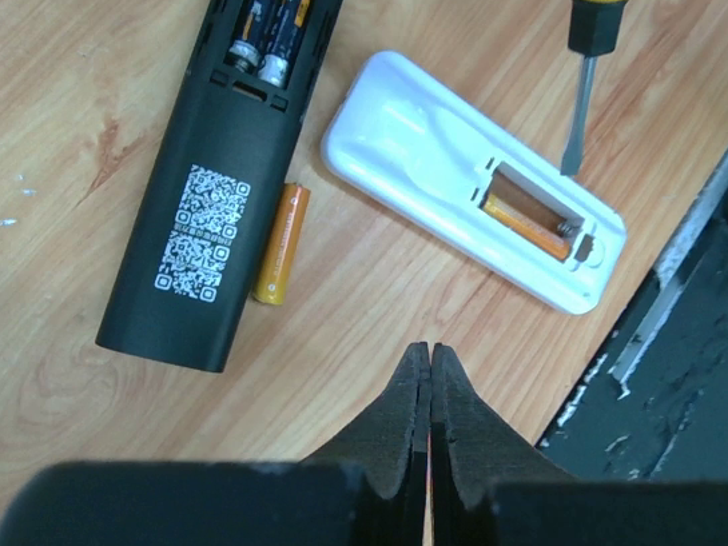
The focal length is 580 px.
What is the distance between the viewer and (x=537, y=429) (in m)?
0.250

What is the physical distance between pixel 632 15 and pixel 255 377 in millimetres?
229

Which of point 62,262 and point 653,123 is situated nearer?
point 62,262

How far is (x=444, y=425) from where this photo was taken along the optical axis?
9.0 cm

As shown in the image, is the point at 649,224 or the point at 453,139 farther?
the point at 649,224

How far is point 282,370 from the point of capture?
0.216 m

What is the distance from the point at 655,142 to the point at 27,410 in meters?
0.275

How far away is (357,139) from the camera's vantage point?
200 mm

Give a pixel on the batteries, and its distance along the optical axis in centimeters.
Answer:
(528,223), 22.2 centimeters

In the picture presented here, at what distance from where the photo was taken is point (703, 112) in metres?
0.270

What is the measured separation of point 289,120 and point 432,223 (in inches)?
2.38

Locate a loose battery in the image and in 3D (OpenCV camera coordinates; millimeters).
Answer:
[281,244], at (-28, -10, 204)

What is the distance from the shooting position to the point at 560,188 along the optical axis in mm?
227

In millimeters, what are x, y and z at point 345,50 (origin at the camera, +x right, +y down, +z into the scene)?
(-6, -82, 217)

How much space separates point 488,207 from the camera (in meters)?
0.216

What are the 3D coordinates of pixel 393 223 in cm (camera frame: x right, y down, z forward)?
(1.2, -1.9, 22.5)

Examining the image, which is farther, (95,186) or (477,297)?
(477,297)

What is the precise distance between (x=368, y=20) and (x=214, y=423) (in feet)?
0.516

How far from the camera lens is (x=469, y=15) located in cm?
23.0
